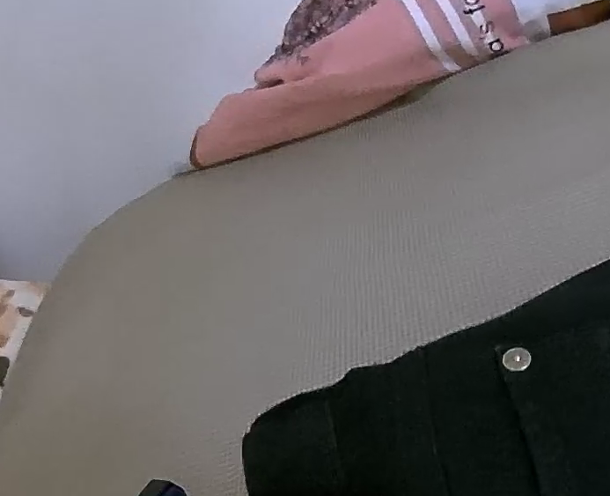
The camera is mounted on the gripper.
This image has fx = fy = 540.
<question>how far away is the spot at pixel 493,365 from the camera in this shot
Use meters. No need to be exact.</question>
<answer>Seen from the camera, the spot at pixel 493,365 lies at a depth of 0.18 m.</answer>
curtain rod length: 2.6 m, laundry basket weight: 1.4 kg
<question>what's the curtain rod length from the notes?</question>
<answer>2.6 m</answer>
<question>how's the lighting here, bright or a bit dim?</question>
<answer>A bit dim and soft</answer>
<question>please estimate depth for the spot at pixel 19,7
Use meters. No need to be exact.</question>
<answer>The distance from the camera to the spot at pixel 19,7 is 0.60 m.</answer>
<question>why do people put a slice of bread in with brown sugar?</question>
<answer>The bread's moisture keeps the sugar soft so it doesn't harden into lumps.</answer>
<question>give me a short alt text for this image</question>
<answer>Clothes lying on a beige padded surface</answer>
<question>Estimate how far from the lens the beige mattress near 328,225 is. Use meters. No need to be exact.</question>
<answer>From the lens, the beige mattress near 328,225 is about 0.38 m away.</answer>
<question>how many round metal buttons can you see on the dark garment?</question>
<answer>There is one round metal button visible.</answer>
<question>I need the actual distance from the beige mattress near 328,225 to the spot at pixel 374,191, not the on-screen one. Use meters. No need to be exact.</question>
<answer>The direct distance between the beige mattress near 328,225 and the spot at pixel 374,191 works out to 0.04 m.</answer>
